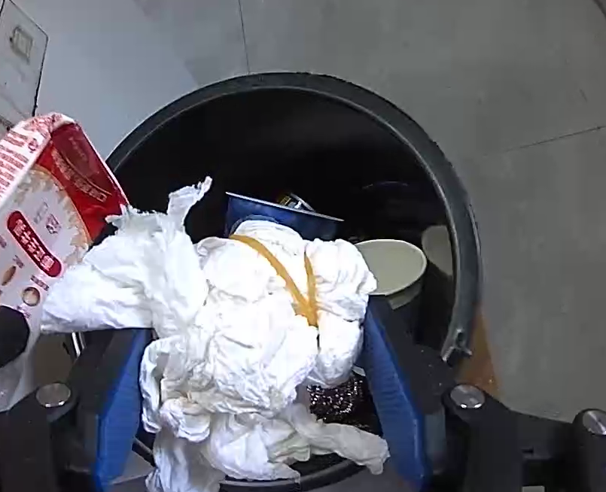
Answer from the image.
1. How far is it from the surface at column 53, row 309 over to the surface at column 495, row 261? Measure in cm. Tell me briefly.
About 87.9 centimetres apart.
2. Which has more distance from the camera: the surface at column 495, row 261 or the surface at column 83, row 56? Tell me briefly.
The surface at column 495, row 261, by depth.
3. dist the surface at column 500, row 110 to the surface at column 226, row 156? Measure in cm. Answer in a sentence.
That's roughly 81.6 centimetres.
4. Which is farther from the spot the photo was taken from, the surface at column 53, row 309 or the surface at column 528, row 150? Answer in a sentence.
I'd go with the surface at column 528, row 150.
